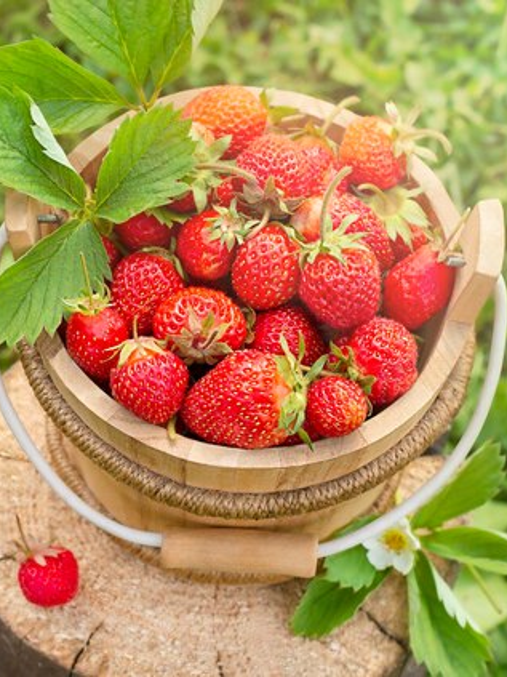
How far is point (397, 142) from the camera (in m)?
0.612
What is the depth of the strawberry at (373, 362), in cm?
58.1
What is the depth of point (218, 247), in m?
0.593
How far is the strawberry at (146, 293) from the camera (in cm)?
59.4
